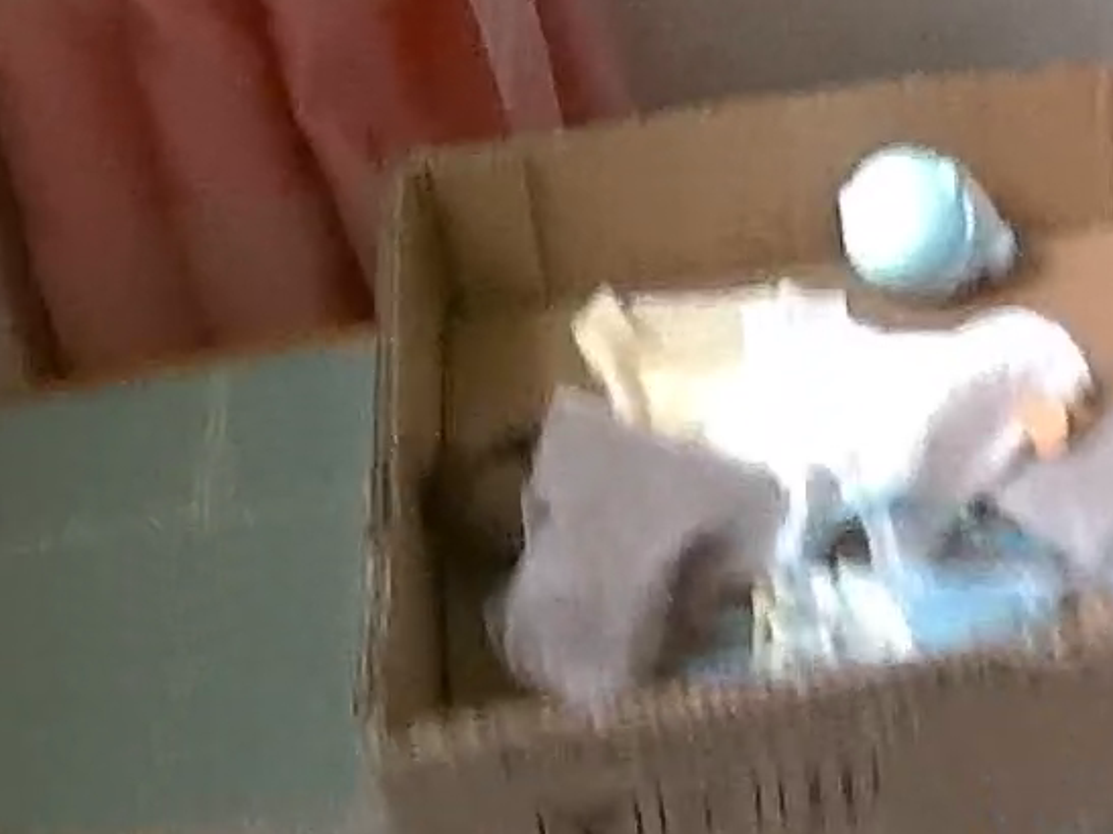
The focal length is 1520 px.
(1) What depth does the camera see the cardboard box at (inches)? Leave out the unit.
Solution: 11.7
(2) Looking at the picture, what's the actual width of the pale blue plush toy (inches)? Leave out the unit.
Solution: 1.9
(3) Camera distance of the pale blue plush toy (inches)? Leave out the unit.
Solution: 17.8
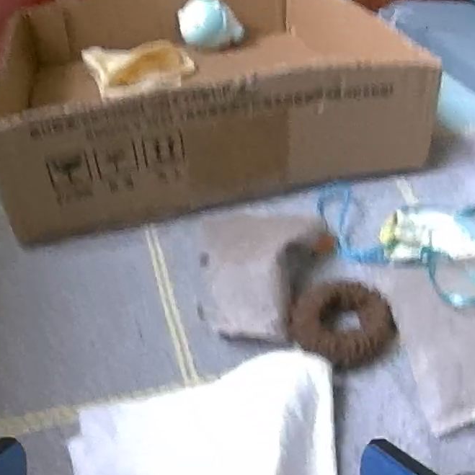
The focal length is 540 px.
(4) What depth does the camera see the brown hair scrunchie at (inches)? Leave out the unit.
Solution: 8.7
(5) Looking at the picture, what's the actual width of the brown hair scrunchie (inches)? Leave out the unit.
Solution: 1.7
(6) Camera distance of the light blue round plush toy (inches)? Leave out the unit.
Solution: 16.0
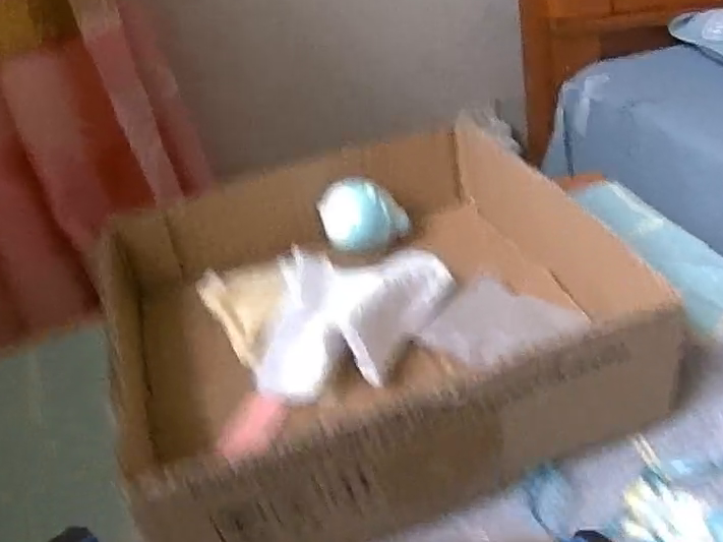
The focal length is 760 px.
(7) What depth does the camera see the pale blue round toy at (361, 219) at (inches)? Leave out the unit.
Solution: 18.7
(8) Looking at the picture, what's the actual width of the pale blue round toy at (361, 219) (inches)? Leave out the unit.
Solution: 1.9
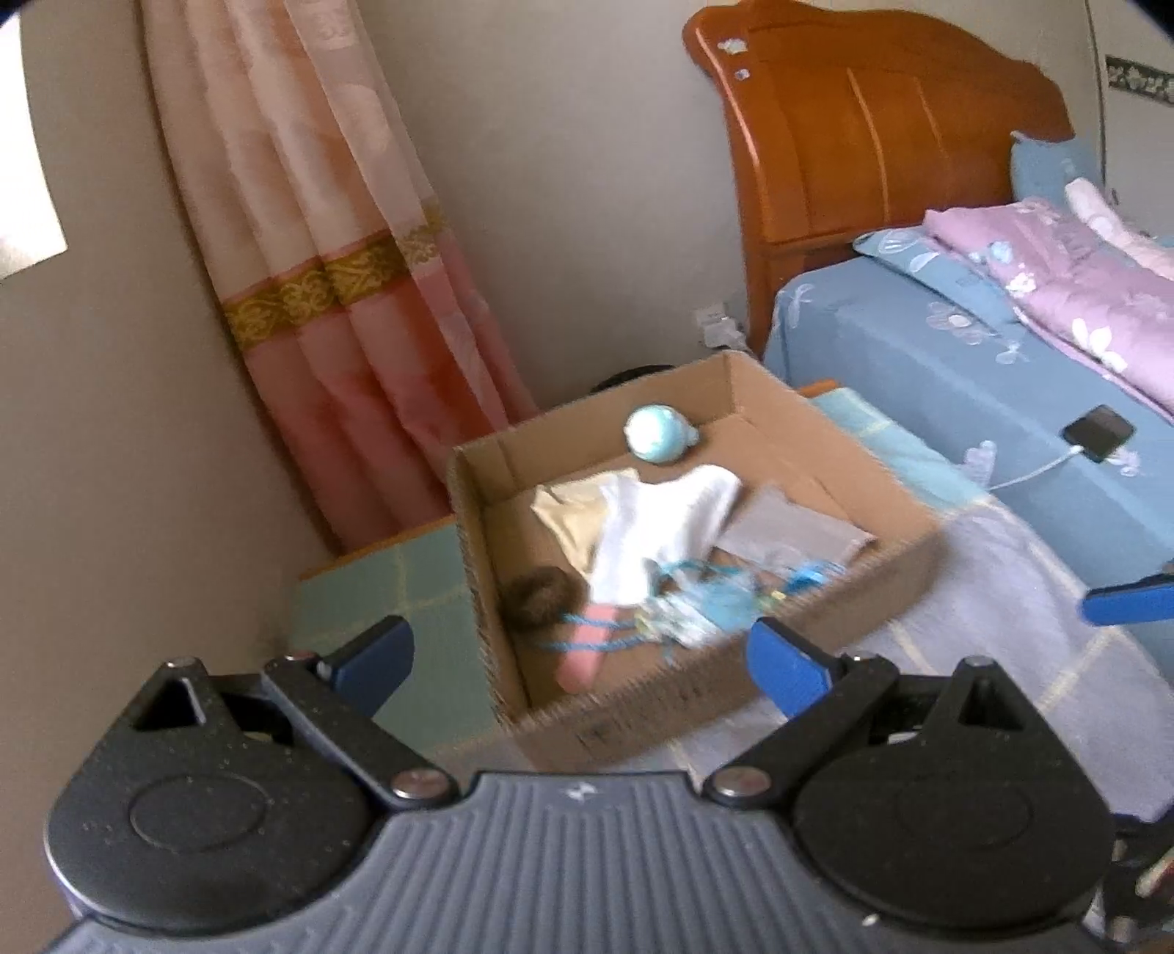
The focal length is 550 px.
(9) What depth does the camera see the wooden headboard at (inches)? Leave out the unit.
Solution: 35.2
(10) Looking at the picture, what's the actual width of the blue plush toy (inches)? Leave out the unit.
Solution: 2.0
